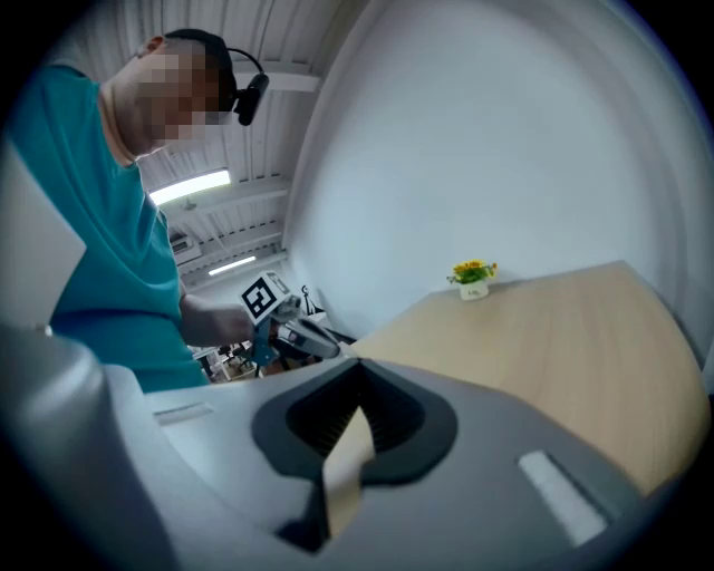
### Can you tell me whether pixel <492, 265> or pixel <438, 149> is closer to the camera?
pixel <492, 265>

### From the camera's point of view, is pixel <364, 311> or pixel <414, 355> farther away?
pixel <364, 311>

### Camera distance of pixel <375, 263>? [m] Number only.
1.49

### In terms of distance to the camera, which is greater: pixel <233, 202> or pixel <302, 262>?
pixel <302, 262>

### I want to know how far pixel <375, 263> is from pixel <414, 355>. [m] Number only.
1.08

